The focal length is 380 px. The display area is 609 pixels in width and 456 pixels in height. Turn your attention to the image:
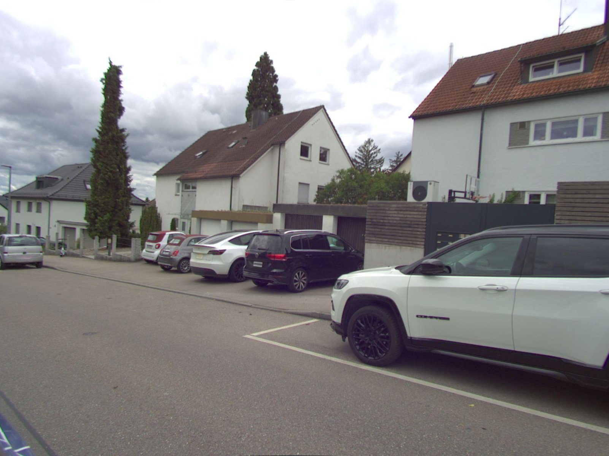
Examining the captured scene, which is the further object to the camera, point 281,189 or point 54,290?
point 281,189

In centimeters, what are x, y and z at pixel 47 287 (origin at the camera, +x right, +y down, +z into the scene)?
(-753, 169, 1090)

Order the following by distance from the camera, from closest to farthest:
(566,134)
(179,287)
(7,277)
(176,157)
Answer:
(179,287) → (7,277) → (566,134) → (176,157)

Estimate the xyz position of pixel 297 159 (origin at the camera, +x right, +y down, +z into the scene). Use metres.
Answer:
(-0.46, -4.35, 24.83)

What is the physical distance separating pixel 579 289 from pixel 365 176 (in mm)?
17804

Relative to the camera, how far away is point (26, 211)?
1797 inches

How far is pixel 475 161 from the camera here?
1688 centimetres

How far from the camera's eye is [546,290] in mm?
3429

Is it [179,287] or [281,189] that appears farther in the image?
[281,189]

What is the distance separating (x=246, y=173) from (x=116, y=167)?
377 inches

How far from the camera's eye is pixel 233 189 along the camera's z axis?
23.3 m

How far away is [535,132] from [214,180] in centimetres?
1789

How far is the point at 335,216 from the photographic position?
14584 mm

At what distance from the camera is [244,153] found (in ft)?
84.4

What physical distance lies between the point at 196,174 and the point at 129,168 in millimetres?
4616

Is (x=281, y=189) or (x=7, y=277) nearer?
(x=7, y=277)

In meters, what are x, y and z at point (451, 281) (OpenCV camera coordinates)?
(1.51, 0.53, 3.95)

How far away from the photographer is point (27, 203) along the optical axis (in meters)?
45.5

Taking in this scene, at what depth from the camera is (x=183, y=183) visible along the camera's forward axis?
28070mm

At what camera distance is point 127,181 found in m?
26.7

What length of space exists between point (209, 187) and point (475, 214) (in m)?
19.8

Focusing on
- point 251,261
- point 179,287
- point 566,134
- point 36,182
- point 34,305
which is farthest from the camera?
point 36,182

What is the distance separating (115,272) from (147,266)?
2030mm
